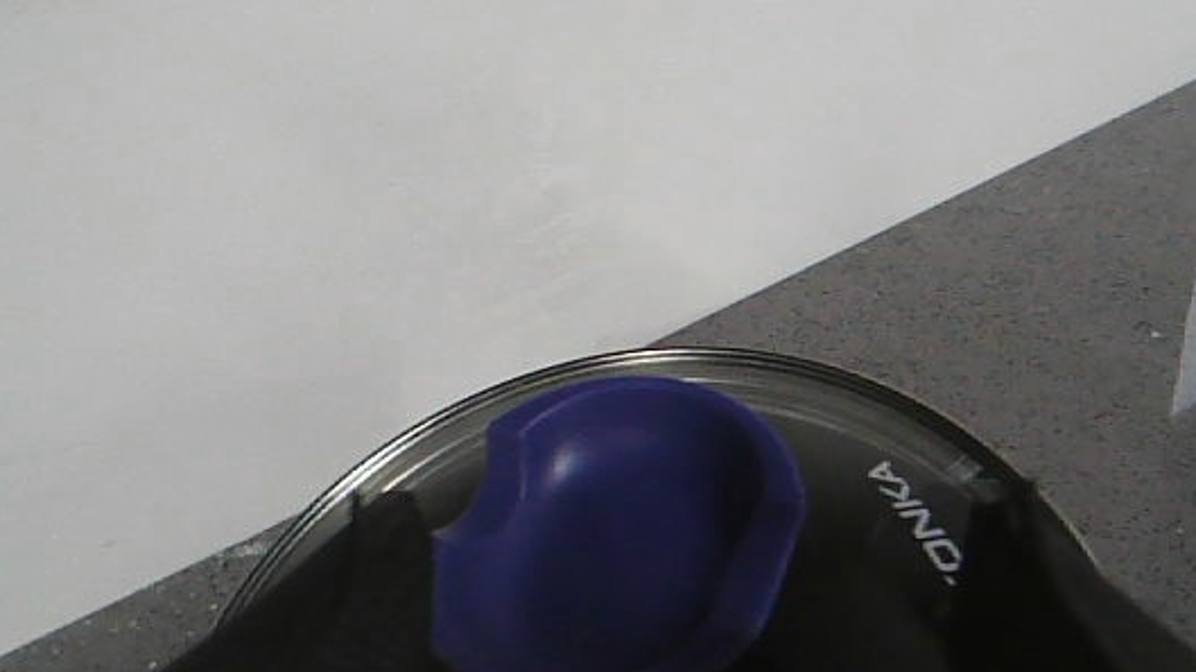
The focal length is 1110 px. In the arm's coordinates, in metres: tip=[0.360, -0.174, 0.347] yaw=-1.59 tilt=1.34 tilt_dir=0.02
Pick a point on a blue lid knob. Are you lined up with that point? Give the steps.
Blue lid knob: pixel (613, 564)
Going straight down, the gripper lands: below the picture
Error right in the picture: about -0.017 m
Error up in the picture: about 0.037 m
Picture right, in the arm's axes = (cos(yaw), sin(yaw)) = (cos(-1.59), sin(-1.59)) = (-0.019, -1.000)
Picture up, in the arm's axes = (-sin(yaw), cos(yaw)) = (1.000, -0.019)
Move = error right * picture right + error up * picture up = -0.017 * (-0.019, -1.000) + 0.037 * (1.000, -0.019) = (0.037, 0.016) m
Target = tip + move = (0.360, -0.174) + (0.037, 0.016) = (0.397, -0.158) m
Distance to move = sqrt(0.037^2 + 0.016^2) = 0.040 m
Lined up (within 0.02 m)? 0.040 >= 0.02, so no
